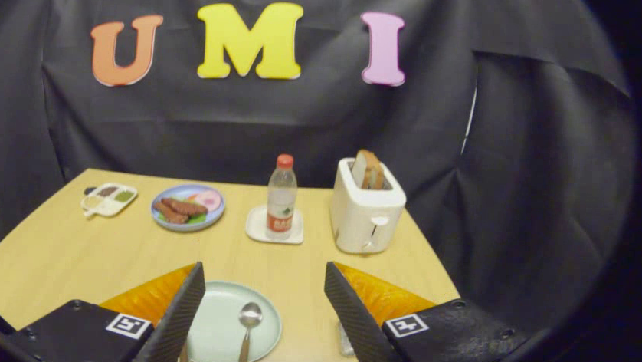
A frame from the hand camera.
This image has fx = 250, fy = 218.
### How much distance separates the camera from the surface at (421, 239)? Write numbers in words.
twenty-four inches

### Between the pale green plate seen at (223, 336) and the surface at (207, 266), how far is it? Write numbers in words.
seven inches

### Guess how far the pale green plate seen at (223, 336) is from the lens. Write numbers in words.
twelve inches

